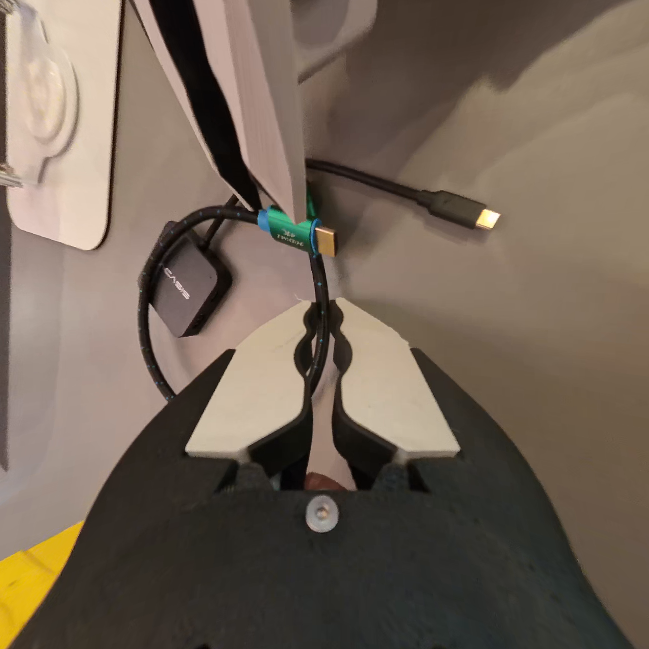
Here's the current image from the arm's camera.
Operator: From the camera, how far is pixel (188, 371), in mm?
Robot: 206 mm.
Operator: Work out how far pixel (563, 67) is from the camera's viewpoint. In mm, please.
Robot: 106 mm.
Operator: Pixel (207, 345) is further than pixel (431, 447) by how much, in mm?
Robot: 133 mm.
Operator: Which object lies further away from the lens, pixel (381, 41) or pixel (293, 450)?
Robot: Pixel (381, 41).
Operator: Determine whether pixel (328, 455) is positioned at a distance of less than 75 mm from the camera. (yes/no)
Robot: No.
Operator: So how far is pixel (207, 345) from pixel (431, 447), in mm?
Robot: 173 mm.
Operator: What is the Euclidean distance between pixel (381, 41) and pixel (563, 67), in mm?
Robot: 79 mm.
